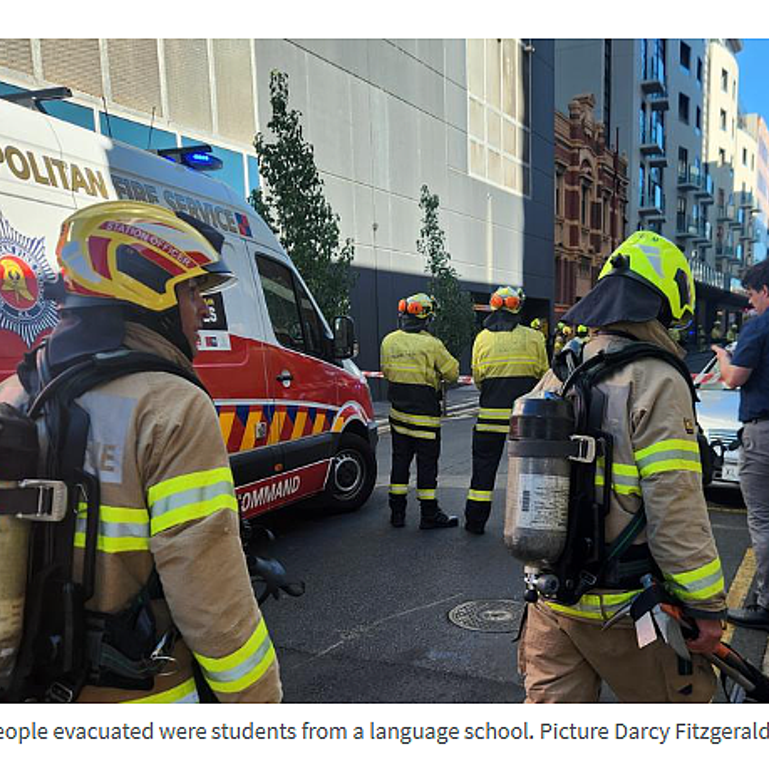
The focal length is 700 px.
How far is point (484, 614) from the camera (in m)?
3.780
